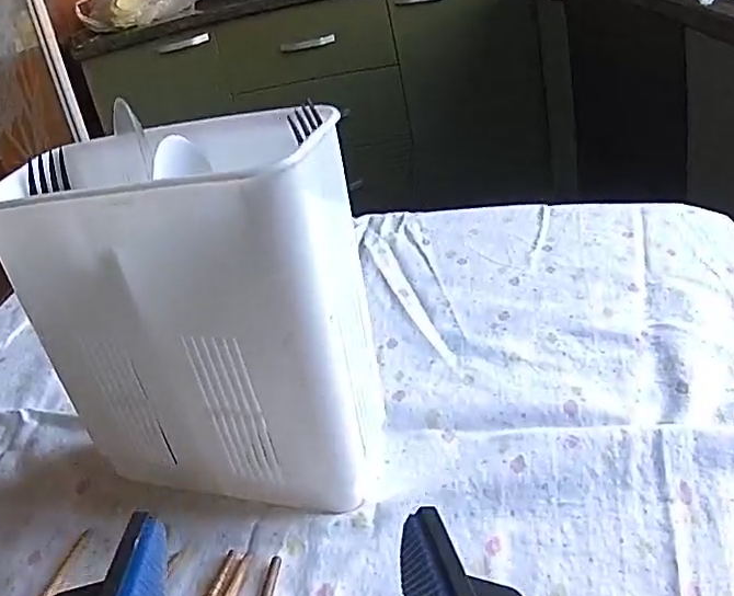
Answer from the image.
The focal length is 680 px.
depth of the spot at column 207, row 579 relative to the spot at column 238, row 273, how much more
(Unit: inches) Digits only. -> 1.6
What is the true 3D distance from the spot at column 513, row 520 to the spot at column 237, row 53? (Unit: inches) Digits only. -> 68.4
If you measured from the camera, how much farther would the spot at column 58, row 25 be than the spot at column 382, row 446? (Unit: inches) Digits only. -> 53.7
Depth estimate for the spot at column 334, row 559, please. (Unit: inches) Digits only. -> 10.2
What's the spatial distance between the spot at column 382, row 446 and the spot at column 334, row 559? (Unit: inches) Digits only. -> 2.5
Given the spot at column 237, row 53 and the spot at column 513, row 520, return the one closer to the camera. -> spot at column 513, row 520
